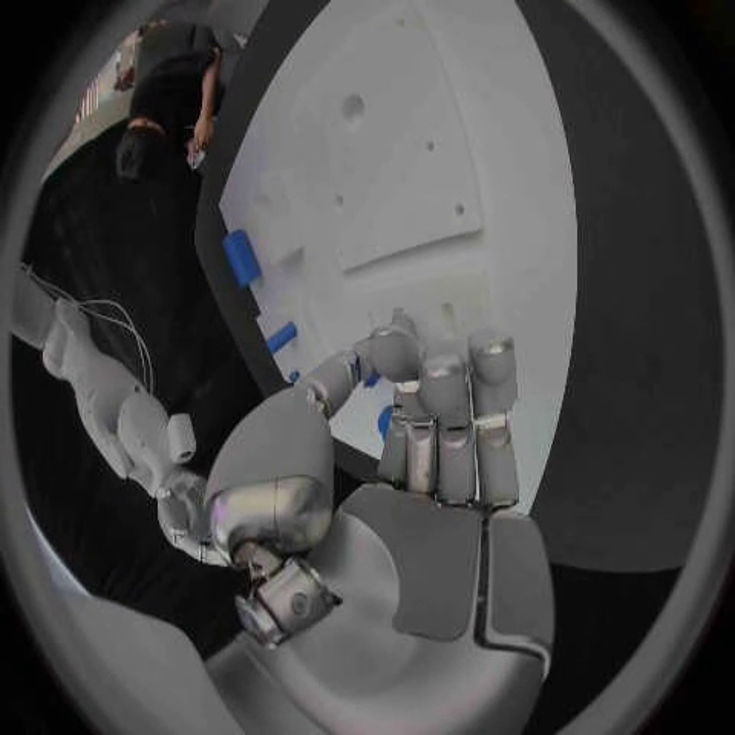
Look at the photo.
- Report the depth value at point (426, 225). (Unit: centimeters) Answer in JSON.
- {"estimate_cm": 10.6}
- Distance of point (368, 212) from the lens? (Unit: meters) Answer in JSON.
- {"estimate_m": 0.123}
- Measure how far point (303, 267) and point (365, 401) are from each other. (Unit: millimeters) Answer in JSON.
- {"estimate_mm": 137}
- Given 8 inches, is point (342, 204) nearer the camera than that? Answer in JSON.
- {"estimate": true}
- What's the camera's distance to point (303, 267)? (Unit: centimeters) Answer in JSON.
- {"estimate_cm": 19.3}
